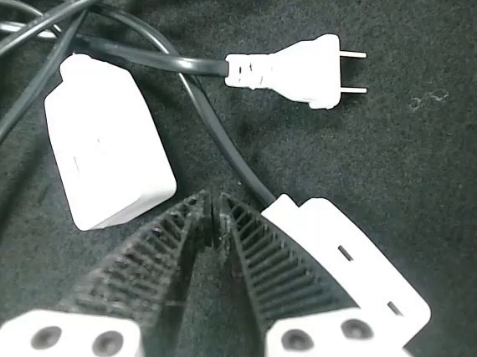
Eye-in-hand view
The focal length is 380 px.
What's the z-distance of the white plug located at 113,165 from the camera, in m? 0.11 meters
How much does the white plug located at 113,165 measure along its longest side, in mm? 55 millimeters
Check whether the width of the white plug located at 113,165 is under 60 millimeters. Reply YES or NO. YES
